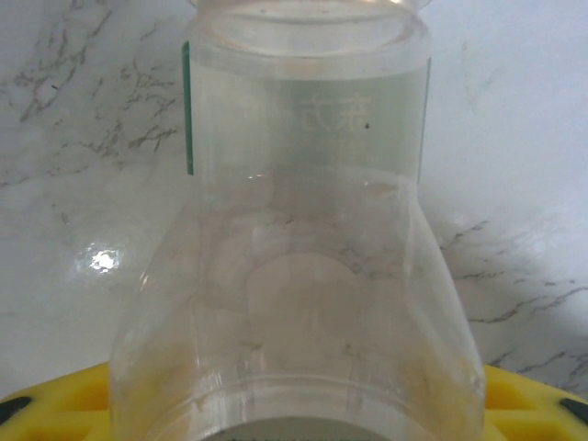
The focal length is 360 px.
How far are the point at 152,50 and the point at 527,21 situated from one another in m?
0.093

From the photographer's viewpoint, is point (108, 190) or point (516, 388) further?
point (108, 190)

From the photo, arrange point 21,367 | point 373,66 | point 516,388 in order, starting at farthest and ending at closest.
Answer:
point 21,367 > point 373,66 > point 516,388

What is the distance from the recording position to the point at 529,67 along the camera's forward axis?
90 mm

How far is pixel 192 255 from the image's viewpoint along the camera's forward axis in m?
0.102

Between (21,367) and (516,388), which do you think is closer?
(516,388)

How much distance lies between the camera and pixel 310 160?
0.311ft

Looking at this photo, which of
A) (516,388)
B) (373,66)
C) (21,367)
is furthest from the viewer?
(21,367)

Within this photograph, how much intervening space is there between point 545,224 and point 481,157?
27 millimetres

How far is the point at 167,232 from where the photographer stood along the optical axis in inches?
3.98

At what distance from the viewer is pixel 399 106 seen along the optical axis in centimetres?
9.3

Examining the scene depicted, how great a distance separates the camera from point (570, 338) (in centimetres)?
10.9

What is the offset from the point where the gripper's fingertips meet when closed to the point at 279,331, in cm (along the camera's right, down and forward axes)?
(-0.4, -0.6, 0.7)

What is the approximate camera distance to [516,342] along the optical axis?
10.9 cm

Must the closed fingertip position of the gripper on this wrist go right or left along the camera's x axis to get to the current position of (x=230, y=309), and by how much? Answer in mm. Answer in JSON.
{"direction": "left", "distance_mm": 18}

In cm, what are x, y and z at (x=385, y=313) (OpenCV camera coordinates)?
(2.6, 2.6, 10.3)

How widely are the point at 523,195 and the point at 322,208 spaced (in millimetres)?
55

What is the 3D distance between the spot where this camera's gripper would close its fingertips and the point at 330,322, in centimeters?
1.5

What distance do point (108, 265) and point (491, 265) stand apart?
11.0 cm

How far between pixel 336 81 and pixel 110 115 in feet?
0.192

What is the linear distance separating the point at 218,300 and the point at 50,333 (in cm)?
5.4

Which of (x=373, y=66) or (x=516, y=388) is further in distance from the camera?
(x=373, y=66)

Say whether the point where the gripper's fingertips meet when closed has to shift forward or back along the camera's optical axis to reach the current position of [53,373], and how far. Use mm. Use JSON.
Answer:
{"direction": "forward", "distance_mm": 19}

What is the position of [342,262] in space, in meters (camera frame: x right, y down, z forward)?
(0.014, 0.011, 0.102)

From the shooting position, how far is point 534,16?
0.286 feet

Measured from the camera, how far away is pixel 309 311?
0.102 metres

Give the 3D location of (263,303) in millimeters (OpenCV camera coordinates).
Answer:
(-9, 22, 101)
